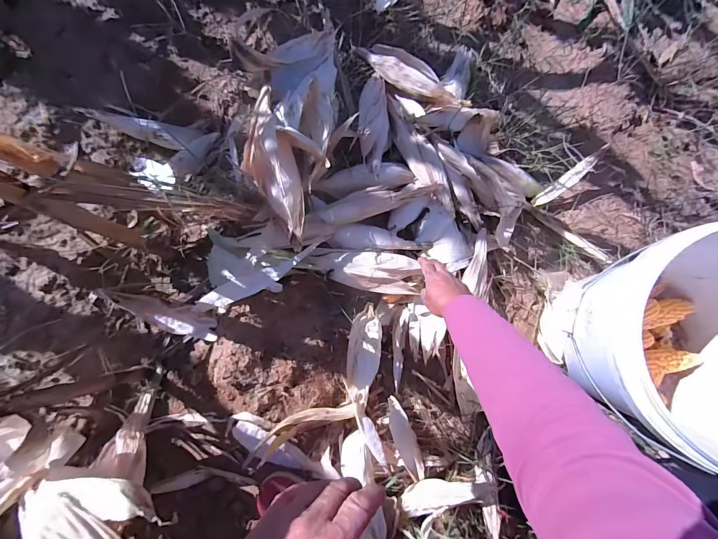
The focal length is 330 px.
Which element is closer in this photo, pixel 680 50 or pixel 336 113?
pixel 336 113

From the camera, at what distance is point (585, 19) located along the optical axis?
2.710 feet

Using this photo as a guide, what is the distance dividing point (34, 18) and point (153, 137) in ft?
1.113

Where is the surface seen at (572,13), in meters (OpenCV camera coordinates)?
(0.540, -0.646, 0.839)

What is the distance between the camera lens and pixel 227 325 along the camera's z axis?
615 millimetres

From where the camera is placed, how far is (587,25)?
32.45 inches

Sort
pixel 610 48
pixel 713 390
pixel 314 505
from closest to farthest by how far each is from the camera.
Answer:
pixel 314 505 → pixel 713 390 → pixel 610 48

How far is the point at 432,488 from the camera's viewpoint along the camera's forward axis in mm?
557

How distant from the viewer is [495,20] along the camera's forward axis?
32.24 inches

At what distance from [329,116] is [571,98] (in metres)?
0.606

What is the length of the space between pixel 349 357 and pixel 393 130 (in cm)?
48.7

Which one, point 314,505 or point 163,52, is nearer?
point 314,505

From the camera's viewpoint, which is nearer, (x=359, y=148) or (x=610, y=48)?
(x=359, y=148)

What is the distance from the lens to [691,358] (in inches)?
24.17

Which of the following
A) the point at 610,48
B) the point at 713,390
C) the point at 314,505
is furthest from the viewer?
the point at 610,48

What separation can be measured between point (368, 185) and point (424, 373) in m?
0.399

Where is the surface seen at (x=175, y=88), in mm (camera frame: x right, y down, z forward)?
(-418, -412, 754)

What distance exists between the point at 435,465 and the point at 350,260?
40.6 centimetres

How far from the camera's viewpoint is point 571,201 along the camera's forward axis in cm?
76.6

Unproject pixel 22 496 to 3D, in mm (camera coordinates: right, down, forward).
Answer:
(-477, 321, 470)

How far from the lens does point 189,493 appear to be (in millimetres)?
624

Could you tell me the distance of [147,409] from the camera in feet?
2.036

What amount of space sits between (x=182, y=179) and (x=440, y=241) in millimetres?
533
